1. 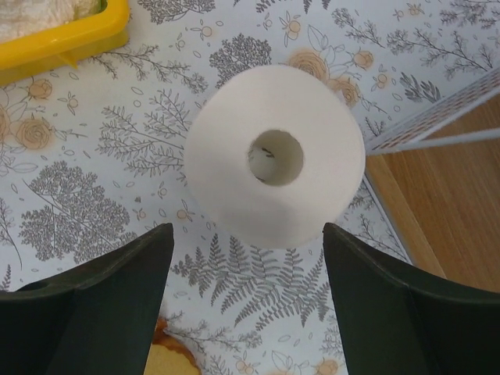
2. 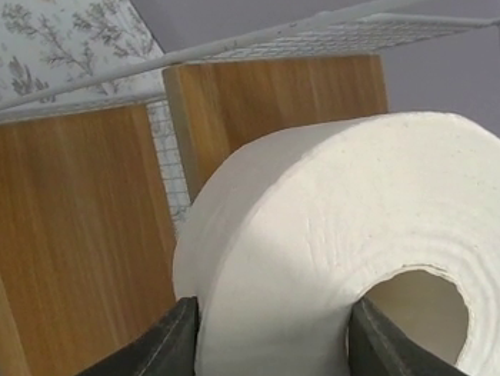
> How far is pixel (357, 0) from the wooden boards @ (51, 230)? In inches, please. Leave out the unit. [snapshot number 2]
11.9
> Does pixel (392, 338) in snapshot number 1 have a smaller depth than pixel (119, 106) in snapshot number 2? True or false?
True
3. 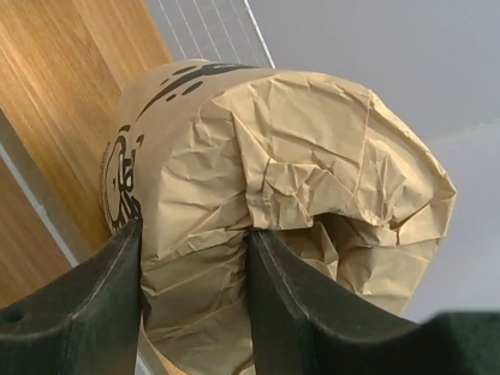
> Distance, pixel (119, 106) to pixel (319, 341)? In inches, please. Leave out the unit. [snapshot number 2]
15.7
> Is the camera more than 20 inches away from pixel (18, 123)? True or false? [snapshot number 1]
False
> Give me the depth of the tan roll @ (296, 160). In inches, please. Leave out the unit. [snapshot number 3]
5.1
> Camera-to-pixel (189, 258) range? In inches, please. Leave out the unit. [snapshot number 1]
11.2
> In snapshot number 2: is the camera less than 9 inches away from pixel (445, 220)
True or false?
True
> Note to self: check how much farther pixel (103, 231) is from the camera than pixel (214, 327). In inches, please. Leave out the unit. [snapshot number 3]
3.3
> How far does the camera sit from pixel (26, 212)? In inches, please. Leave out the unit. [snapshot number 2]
16.5
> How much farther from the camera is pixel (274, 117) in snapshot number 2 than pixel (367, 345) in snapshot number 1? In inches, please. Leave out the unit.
6.9
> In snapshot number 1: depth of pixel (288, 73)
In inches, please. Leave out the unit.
7.3
